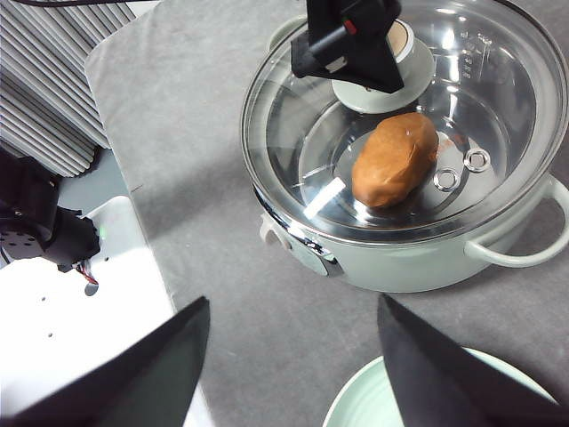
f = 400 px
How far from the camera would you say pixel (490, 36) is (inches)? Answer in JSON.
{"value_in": 12.7}

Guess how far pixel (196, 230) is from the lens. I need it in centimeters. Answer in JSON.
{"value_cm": 47.8}

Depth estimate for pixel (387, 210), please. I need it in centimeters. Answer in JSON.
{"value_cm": 35.9}

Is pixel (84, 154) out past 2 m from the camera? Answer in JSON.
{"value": false}

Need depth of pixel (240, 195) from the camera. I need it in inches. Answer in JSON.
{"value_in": 19.0}

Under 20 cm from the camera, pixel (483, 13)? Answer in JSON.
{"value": false}

